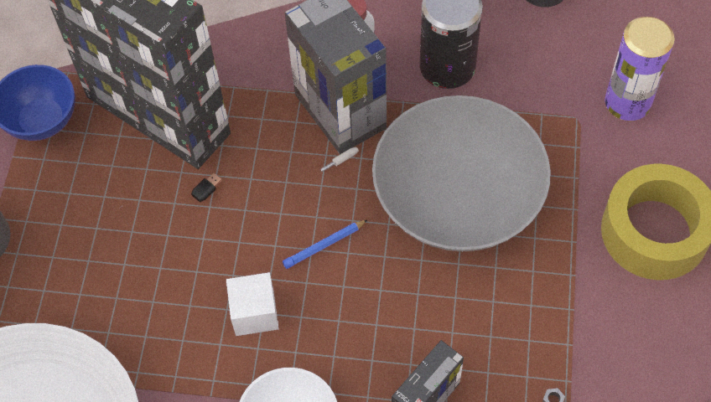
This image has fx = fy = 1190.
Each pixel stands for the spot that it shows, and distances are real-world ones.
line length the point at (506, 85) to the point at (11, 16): 0.76m
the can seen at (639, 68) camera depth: 1.27m
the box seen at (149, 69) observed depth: 1.21m
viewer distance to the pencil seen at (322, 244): 1.29m
